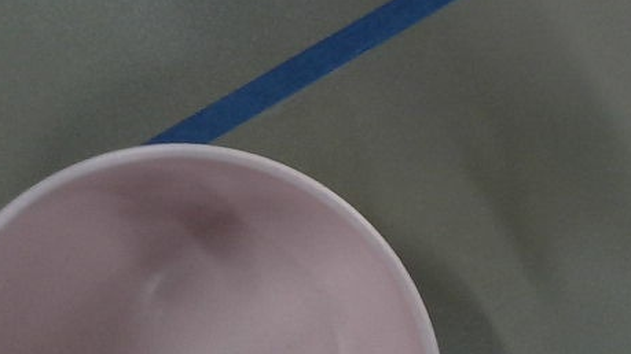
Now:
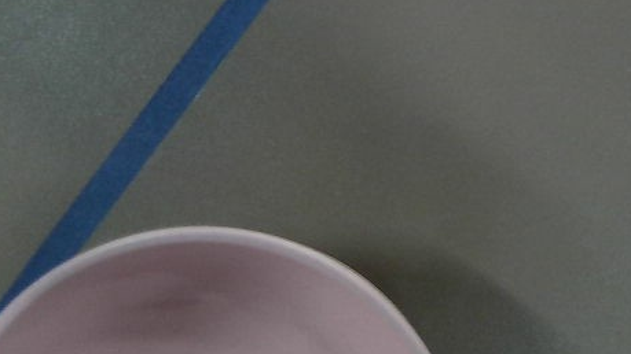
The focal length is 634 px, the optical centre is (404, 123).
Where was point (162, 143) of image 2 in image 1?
[286, 101]
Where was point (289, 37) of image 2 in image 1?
[434, 54]
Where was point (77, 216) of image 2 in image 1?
[184, 134]
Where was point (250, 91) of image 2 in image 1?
[381, 87]
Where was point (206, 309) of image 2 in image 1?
[269, 264]
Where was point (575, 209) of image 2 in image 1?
[619, 305]
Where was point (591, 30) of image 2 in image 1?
out of view
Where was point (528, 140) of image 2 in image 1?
[604, 229]
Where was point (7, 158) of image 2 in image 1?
[143, 58]
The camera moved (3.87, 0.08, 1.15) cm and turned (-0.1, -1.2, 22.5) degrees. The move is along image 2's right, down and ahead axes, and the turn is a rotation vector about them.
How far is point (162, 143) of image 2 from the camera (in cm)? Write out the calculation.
Match in image 1: (286, 101)
Lens distortion: small
With the camera's turn undone = (286, 101) rotated by (0.1, 1.2, -22.5) degrees = (300, 144)
Shift in x = 300 - 162 = 138 px
Pixels from centre = 300 - 404 = -104 px
Depth = (focal length * move right - pixels from centre * move ahead) / shift = (634 * 3.87 - (-104) * 1.15) / 138 = (2453.58 - (-119.6)) / 138 = 2573.18 / 138 = 18.6 cm
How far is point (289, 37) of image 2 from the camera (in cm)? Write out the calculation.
Match in image 1: (434, 54)
Lens distortion: small
With the camera's turn undone = (434, 54) rotated by (0.1, 1.2, -22.5) degrees = (418, 44)
Shift in x = 418 - 289 = 129 px
Pixels from centre = 418 - 404 = 14 px
Depth = (focal length * move right - pixels from centre * move ahead) / shift = (634 * 3.87 - 14 * 1.15) / 129 = (2453.58 - 16.1) / 129 = 2437.48 / 129 = 18.9 cm
